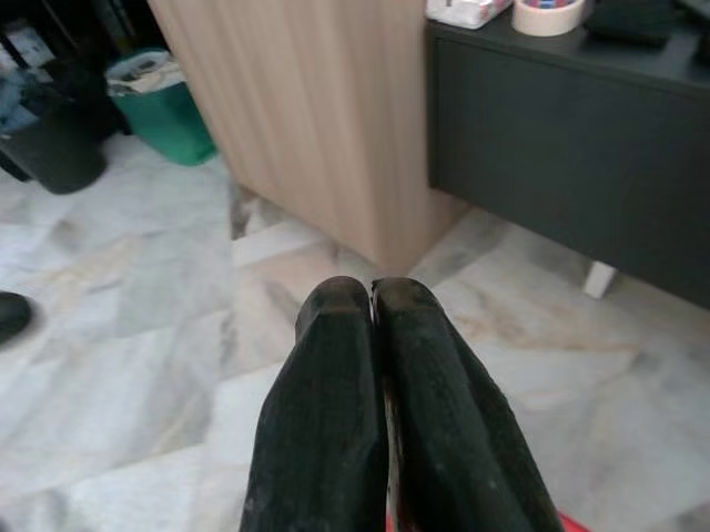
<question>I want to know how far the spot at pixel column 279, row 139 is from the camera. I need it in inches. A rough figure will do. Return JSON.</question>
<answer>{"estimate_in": 36}</answer>
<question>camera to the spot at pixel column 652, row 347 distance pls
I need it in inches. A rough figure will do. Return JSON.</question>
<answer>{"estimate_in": 35}</answer>
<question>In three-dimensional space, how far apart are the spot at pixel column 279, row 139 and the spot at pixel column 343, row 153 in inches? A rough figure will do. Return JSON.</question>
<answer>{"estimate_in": 8}</answer>
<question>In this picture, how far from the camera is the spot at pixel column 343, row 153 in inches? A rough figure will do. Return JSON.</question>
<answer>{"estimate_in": 31}</answer>
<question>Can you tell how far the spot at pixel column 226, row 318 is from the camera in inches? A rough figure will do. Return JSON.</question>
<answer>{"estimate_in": 43}</answer>
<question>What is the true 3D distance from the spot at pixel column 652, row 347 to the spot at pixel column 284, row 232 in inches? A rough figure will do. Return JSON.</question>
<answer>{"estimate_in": 35}</answer>
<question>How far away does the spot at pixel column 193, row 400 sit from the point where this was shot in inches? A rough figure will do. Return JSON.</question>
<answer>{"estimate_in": 38}</answer>
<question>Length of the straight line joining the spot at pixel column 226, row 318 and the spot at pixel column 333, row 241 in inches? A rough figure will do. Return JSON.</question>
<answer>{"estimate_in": 13}</answer>
